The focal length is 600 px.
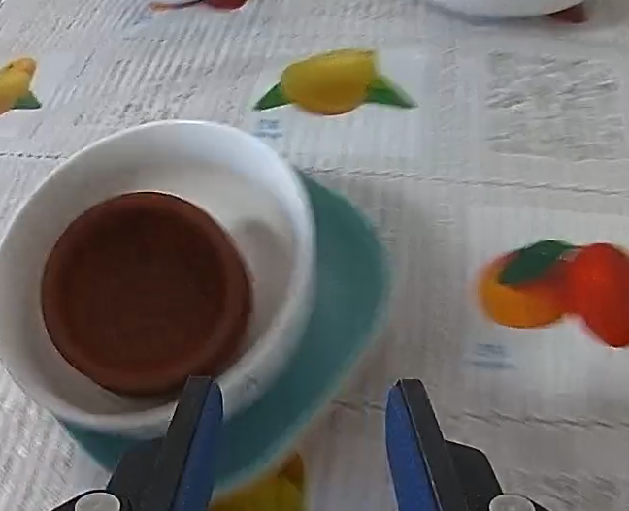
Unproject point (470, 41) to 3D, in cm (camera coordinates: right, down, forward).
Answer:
(9.4, -12.9, 33.6)

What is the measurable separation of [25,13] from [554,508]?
0.523 metres

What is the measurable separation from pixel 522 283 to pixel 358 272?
0.086 metres

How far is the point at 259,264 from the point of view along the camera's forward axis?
0.678 feet

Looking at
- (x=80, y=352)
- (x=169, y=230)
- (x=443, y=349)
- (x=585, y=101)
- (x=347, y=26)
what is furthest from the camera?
(x=347, y=26)

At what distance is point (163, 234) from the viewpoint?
209 mm

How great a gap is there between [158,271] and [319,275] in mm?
58

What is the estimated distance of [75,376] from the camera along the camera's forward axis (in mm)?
191

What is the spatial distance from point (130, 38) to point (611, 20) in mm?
342

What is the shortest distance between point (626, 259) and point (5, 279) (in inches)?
10.53

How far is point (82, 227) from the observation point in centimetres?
20.3

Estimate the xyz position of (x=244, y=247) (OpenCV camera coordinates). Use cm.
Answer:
(-2.5, -0.3, 21.2)

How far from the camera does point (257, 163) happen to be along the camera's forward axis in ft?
0.696

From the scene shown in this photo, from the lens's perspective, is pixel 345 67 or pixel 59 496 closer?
pixel 59 496

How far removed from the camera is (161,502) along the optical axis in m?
0.080

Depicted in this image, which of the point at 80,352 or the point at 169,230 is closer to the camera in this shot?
the point at 80,352

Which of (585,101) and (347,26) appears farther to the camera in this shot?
(347,26)

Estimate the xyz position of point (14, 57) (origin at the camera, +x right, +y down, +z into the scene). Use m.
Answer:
(-0.235, -0.155, 0.409)

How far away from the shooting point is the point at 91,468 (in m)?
0.230

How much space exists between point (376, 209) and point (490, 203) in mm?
56

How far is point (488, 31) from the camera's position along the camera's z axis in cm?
35.8

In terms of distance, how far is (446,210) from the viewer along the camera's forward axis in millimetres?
283

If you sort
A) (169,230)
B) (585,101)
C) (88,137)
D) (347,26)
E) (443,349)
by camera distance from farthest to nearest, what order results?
1. (347,26)
2. (88,137)
3. (585,101)
4. (443,349)
5. (169,230)
